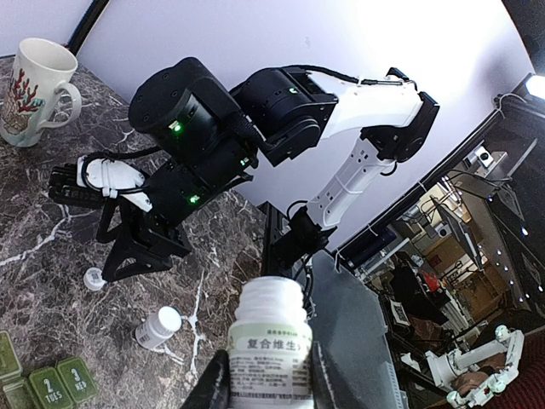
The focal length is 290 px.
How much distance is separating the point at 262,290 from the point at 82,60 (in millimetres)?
874

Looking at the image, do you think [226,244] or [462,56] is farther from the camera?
[462,56]

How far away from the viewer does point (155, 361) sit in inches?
11.32

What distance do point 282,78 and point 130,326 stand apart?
315mm

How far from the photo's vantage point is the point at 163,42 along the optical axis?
0.633m

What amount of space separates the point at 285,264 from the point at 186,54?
56.1 centimetres

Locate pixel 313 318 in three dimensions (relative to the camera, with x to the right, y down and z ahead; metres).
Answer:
(0.103, 0.239, 0.586)

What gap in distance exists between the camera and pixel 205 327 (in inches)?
14.94

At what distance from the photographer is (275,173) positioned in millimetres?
805

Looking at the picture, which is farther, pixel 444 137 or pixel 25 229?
pixel 444 137

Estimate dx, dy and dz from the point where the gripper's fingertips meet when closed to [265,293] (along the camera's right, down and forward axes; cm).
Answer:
(-0.3, -2.5, 0.2)

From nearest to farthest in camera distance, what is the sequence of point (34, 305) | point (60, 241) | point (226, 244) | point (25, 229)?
point (34, 305) → point (25, 229) → point (60, 241) → point (226, 244)

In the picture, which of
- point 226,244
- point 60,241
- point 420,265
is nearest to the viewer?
point 60,241

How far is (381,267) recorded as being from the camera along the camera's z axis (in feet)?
3.054

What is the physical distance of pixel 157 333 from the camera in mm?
275

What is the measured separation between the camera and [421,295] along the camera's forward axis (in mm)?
3080

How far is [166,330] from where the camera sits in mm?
271

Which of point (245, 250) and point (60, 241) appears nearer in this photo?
point (60, 241)

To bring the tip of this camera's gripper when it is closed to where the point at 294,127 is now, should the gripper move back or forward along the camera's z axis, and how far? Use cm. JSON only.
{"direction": "forward", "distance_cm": 14.7}

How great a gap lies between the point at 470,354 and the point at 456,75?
0.924 m

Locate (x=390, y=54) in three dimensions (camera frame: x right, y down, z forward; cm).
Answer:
(31.4, -38.1, 62.2)

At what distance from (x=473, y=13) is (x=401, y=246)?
2.470 feet

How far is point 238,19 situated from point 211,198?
552 mm

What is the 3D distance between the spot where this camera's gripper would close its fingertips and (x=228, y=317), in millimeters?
357

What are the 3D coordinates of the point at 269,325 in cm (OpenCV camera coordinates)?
(0.1, 3.7, 8.5)

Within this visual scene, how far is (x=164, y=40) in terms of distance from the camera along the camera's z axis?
63.1 centimetres

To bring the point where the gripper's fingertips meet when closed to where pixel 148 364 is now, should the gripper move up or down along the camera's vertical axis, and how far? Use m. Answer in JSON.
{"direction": "down", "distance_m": 0.125}
